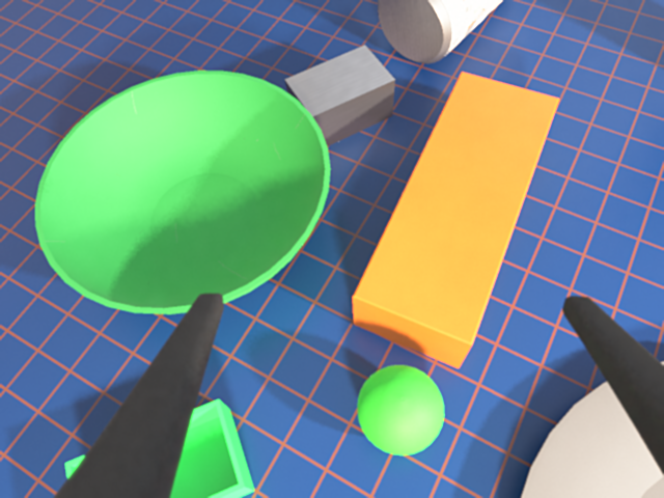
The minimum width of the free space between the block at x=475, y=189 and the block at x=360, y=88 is 40 mm.
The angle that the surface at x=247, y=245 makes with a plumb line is 84 deg.
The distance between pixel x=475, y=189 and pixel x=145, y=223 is 210 mm.
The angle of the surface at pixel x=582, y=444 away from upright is 79 deg.
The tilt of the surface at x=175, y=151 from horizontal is 34 deg.
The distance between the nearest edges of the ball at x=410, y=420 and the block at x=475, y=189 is 17 mm.
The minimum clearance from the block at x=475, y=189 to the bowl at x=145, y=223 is 35 mm.
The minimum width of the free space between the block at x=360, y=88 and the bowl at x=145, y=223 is 10 mm.
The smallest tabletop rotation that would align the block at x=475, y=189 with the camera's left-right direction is 65 deg.
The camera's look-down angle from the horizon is 61 deg.
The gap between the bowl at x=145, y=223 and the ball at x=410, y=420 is 72 mm.
